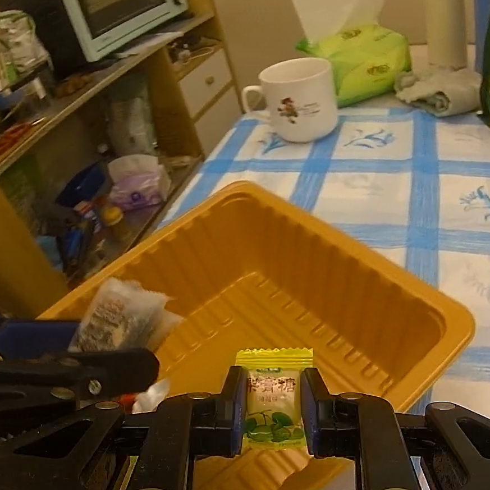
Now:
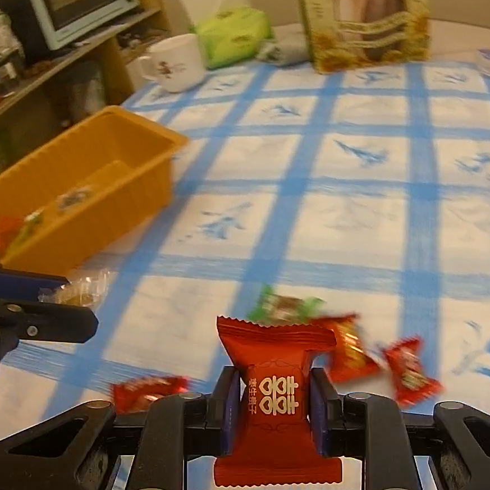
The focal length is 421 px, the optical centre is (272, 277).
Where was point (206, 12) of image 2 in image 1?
[327, 28]
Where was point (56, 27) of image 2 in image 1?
[94, 33]
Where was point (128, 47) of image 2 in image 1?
[179, 59]
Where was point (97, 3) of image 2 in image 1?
[141, 6]
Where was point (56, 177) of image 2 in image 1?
hidden
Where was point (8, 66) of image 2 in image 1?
[35, 83]
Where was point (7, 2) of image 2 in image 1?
[31, 2]
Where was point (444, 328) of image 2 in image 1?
out of view
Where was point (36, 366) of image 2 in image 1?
out of view
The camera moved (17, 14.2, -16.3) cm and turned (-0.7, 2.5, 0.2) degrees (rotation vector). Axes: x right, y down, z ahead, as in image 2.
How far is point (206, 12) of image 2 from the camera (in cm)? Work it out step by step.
Same point in image 1: (327, 28)
Lens distortion: too large to triangulate
Depth ~ 64.6 cm
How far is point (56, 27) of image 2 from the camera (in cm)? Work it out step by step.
Same point in image 1: (94, 33)
Lens distortion: too large to triangulate
Depth ~ 93.9 cm
